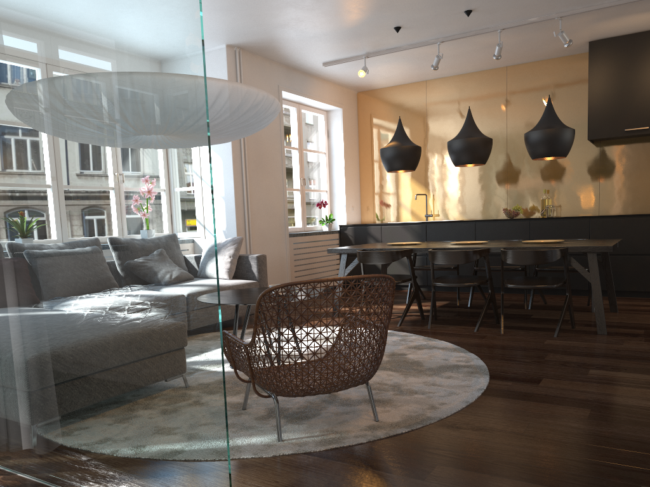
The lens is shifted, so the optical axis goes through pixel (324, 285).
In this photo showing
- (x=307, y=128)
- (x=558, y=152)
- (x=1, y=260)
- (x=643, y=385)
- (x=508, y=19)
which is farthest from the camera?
(x=307, y=128)

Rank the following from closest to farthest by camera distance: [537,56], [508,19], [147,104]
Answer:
1. [147,104]
2. [508,19]
3. [537,56]

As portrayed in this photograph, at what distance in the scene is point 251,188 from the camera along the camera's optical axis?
6169 millimetres

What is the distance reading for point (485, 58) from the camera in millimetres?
6636

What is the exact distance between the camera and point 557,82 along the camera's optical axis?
22.2 ft

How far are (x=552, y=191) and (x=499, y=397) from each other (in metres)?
4.78

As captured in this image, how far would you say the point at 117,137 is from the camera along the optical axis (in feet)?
5.57

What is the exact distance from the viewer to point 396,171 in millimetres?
5758

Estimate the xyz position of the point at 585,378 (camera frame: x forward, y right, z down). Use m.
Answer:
(3.20, 1.48, 0.53)

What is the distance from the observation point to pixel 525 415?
8.68 ft

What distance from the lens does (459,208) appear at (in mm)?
7580

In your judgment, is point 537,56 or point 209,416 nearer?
point 209,416

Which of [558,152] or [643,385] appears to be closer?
[643,385]

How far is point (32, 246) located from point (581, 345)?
3.52 metres

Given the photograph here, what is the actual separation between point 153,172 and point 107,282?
1.36 ft

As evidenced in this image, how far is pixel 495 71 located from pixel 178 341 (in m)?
6.70

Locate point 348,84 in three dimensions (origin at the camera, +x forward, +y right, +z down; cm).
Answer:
(763, 32, -274)

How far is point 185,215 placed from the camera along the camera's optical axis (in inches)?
62.6

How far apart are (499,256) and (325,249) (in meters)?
2.23

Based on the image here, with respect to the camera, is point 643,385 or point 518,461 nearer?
point 518,461

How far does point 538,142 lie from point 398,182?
10.9 ft

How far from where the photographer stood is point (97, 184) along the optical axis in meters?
1.77

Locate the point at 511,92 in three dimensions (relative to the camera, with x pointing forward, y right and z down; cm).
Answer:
(706, 234, -243)
